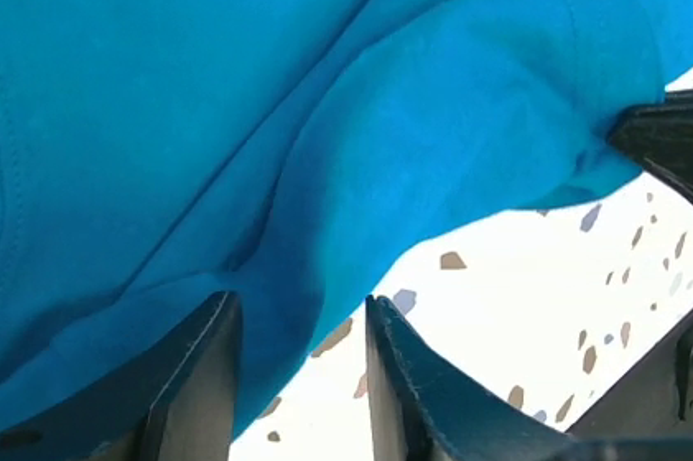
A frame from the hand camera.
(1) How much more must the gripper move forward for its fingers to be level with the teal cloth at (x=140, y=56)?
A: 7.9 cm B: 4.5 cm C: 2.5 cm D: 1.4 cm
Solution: B
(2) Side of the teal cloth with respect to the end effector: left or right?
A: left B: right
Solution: A
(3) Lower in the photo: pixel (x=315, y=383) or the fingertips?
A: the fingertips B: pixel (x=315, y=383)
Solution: B
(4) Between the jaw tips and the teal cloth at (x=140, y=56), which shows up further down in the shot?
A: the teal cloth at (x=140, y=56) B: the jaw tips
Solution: B
